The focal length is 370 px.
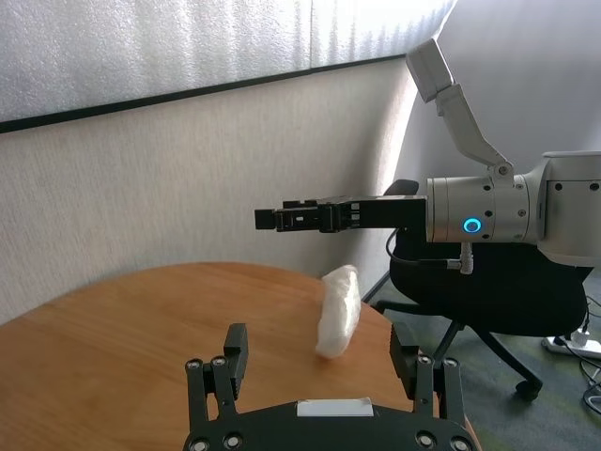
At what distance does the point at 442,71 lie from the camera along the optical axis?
0.288m

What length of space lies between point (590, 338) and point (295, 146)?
1.476 metres

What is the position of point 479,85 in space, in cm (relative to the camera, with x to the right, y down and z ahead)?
(57.1, -44.7, 113.9)

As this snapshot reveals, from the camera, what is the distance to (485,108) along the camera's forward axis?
1145 millimetres

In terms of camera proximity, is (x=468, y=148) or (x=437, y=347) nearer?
(x=468, y=148)

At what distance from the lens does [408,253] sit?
123.3 centimetres

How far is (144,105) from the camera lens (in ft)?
1.658

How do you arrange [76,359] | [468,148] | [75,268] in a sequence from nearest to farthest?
[468,148] → [76,359] → [75,268]

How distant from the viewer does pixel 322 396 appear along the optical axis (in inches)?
15.25

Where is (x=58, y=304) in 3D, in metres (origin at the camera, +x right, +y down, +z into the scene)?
(-0.330, 0.105, 0.507)

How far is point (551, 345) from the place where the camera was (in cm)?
142.4

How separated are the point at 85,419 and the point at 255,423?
351mm

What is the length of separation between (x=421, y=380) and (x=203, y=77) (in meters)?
0.565

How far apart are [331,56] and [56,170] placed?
2.036 feet

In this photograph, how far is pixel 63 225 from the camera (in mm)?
499

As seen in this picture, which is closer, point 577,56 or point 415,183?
point 577,56

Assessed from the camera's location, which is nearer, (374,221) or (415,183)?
(374,221)

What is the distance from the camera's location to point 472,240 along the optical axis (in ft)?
1.006

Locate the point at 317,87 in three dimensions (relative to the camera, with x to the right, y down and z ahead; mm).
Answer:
(51, -332, 863)

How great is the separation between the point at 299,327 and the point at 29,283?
363 millimetres

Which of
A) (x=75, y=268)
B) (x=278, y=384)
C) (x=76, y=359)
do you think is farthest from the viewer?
(x=75, y=268)

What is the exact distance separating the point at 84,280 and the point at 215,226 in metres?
0.259

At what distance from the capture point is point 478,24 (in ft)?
3.617
